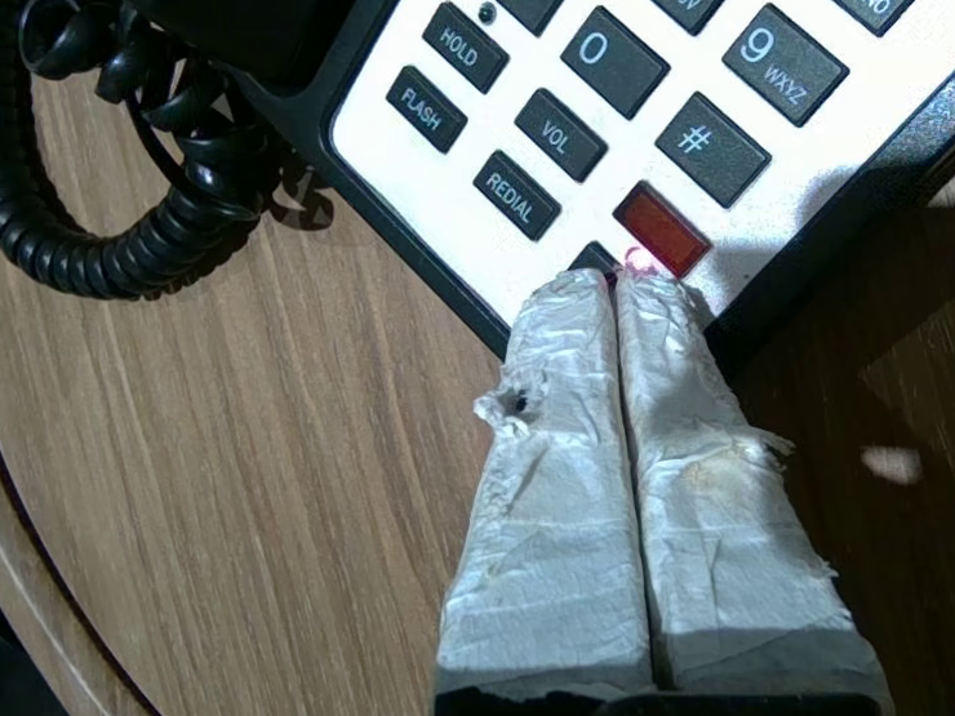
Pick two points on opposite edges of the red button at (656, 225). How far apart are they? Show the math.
Physical size ≈ 1.5 cm
Edge pixels: (627, 197), (696, 263)
Size in the image = sqrt((696 - 627)^2 + (263 - 197)^2) = 95 px
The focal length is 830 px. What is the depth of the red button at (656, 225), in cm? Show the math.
Depth = focal length * physical size / size in the image = 830 * 1.5 / 95 = 13.1 cm
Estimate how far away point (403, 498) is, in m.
0.184
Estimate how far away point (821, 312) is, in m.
0.152
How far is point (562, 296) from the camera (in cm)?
11.3
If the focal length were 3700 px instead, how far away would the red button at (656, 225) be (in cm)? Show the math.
Depth = focal length * physical size / size in the image = 3700 * 1.5 / 95 = 58.4 cm
